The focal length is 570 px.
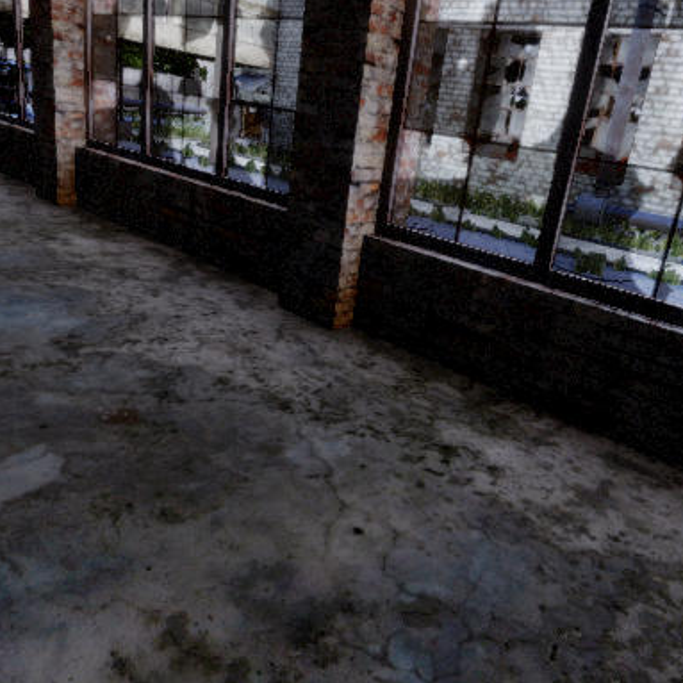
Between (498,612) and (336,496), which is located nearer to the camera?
(498,612)

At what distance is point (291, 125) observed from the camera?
31.6 meters

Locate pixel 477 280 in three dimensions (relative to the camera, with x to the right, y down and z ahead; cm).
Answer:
(85, -38, 346)

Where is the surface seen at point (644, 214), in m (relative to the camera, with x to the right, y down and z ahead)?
(10.71, -4.48, 18.87)

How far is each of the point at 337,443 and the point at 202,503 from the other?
721mm

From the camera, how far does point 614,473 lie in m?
2.77

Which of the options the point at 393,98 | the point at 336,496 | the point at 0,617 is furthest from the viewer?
the point at 393,98

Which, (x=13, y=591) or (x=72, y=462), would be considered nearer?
(x=13, y=591)

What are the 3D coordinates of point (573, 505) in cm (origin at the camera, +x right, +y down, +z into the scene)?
(104, 72, 250)

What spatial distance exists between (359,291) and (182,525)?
2.33m

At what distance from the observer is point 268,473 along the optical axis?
99.6 inches

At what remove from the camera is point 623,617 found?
6.40ft

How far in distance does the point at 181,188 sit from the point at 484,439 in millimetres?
3906

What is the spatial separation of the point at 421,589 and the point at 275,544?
54 cm

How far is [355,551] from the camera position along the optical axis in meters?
2.14

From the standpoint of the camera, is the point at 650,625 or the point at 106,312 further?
the point at 106,312

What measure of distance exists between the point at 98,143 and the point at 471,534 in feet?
20.4

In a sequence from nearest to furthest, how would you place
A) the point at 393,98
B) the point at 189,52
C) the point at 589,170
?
the point at 393,98 < the point at 589,170 < the point at 189,52

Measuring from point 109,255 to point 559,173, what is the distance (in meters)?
3.95

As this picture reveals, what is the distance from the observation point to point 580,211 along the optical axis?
2005cm

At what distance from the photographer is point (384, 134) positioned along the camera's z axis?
12.5 feet

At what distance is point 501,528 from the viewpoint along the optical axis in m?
2.32

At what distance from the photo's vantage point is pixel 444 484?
2568 mm
